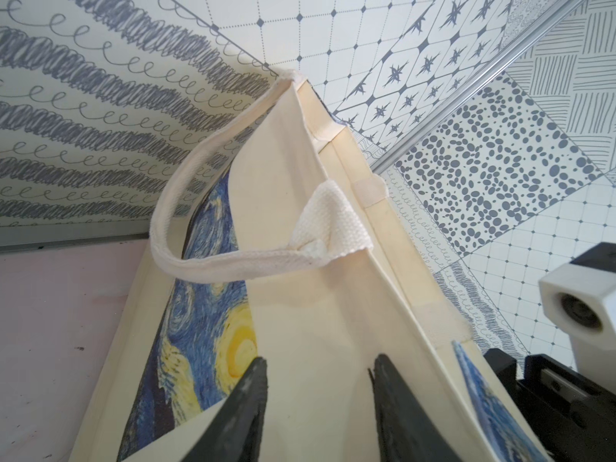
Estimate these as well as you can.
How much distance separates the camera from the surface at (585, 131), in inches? 21.2 in
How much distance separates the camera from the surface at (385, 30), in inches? 13.2 in
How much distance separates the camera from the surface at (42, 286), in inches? 10.4 in
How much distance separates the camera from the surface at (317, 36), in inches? 11.3 in
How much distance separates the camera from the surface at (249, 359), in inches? 5.5 in
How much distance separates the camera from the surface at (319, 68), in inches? 12.9 in
